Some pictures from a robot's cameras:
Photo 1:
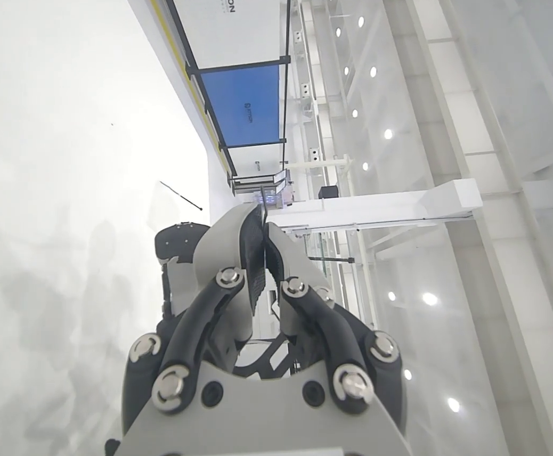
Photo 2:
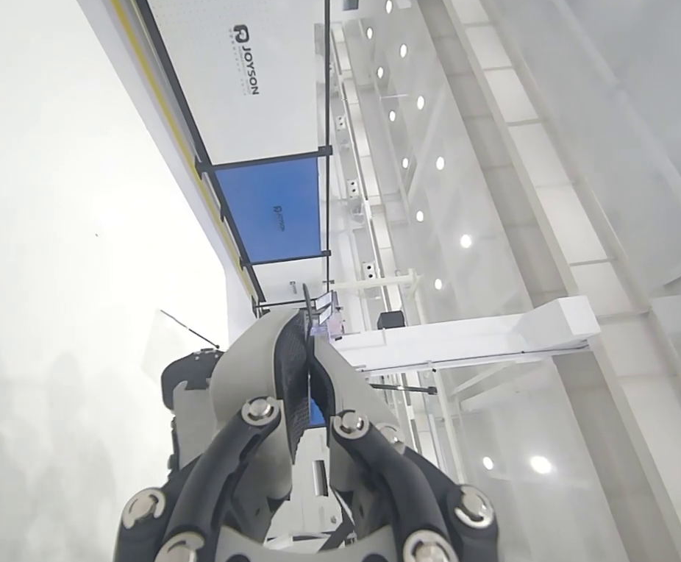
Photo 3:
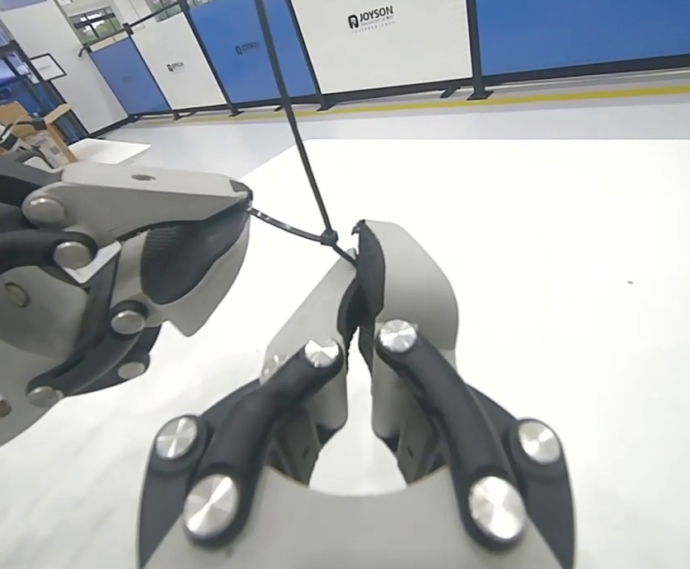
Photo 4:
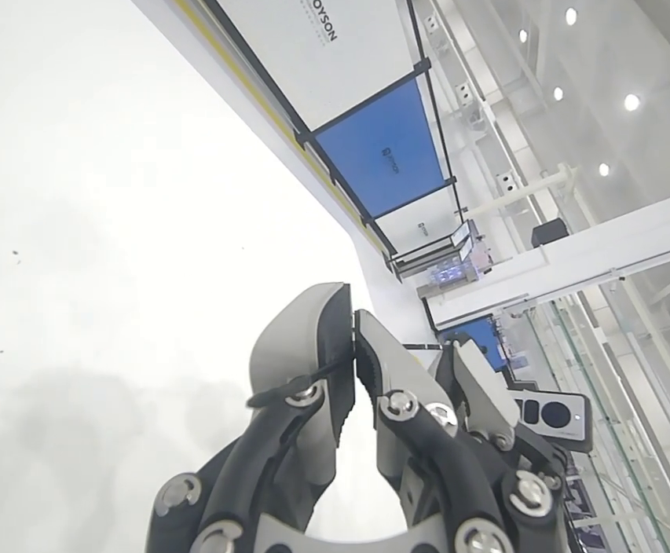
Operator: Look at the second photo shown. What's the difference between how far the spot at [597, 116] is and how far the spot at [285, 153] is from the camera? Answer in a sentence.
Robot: My estimate is 106 cm.
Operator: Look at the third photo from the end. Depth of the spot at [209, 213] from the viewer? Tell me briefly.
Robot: 266 cm, roughly.
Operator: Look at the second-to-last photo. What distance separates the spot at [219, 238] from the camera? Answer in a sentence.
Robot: I'd estimate 12 cm.
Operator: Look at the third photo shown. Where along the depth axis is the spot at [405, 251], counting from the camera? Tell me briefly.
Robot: 11 cm, roughly.
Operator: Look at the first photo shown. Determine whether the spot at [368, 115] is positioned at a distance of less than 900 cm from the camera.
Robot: yes
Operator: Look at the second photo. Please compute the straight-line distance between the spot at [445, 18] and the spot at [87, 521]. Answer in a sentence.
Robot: My estimate is 681 cm.
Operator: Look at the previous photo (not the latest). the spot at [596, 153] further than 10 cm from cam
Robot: yes
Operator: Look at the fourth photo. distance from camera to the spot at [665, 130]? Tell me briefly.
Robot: Maybe 355 cm.
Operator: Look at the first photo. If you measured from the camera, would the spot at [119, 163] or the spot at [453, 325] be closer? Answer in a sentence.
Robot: It looks like the spot at [119, 163] is nearer.
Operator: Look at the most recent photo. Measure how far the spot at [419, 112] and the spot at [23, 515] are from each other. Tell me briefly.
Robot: Just about 283 cm.
